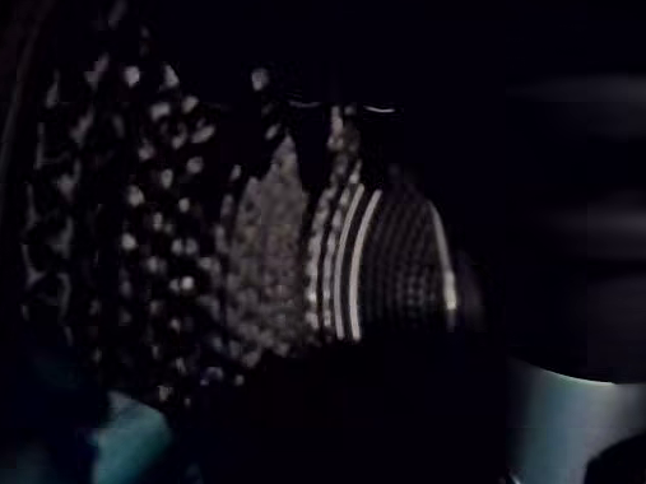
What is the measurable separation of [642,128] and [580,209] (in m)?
0.012

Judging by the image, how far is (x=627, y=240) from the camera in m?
0.050

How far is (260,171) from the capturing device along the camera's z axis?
122mm

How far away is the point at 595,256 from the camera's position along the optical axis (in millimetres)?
52

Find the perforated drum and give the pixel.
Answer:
[254, 246]

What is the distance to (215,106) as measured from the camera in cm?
9.9

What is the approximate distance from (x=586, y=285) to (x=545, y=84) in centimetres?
3.0

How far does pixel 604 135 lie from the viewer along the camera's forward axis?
4.6cm

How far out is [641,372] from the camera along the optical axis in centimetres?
6.1

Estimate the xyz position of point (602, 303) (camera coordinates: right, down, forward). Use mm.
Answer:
(43, 10, 56)

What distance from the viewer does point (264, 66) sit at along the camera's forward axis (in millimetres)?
76

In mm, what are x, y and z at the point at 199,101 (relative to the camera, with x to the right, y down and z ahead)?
(-29, -33, 97)

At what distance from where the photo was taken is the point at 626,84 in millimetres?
42
